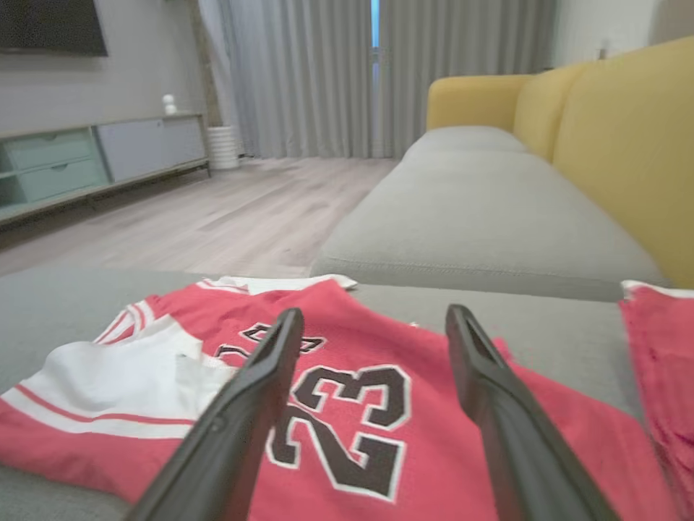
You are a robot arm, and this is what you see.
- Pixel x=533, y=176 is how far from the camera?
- 96.6cm
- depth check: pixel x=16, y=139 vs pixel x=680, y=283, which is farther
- pixel x=16, y=139
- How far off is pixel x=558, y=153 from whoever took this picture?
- 130.2cm
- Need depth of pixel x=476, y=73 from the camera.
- 312.6cm
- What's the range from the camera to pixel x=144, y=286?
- 44.6cm
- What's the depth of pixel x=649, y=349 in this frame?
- 21.5cm
